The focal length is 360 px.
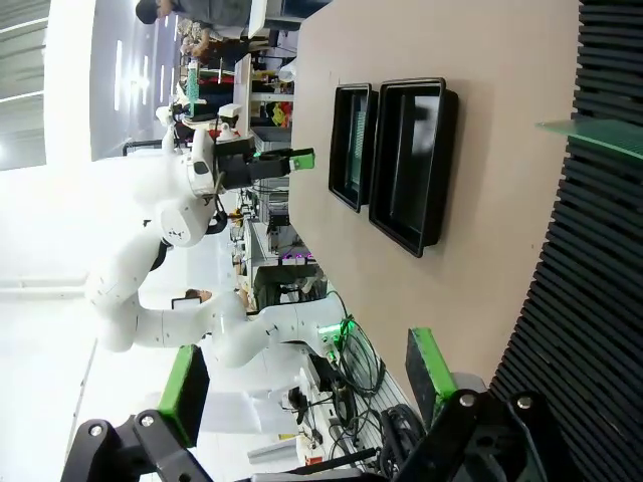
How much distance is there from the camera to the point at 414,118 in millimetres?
420

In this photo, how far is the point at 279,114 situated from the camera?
4.214m

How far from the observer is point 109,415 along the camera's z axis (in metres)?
2.383

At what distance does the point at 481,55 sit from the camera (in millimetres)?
293

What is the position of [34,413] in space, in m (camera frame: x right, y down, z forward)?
(-2.409, 1.376, 2.115)

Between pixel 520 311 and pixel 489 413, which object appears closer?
pixel 489 413

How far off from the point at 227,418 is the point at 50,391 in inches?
99.01

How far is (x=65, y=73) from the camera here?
2984 millimetres

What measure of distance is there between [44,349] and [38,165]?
2.160m

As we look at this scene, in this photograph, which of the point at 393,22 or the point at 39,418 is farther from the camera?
the point at 39,418

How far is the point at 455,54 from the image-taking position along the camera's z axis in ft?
1.081

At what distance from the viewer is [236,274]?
9.387 feet

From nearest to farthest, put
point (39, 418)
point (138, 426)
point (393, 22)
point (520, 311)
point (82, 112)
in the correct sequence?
1. point (138, 426)
2. point (520, 311)
3. point (393, 22)
4. point (39, 418)
5. point (82, 112)

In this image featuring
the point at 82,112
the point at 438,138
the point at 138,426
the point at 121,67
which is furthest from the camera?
the point at 121,67

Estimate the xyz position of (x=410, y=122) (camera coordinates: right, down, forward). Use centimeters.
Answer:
(10.9, -15.9, 42.9)

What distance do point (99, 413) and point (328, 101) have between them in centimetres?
297.7

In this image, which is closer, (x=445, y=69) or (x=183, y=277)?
(x=445, y=69)

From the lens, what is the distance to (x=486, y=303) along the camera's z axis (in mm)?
321

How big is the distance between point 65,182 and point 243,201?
2.327 m

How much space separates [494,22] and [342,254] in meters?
0.494

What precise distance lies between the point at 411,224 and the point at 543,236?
201 mm

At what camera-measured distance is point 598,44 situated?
15.9 centimetres

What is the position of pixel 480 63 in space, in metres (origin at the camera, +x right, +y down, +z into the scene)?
(0.152, -0.178, 0.296)
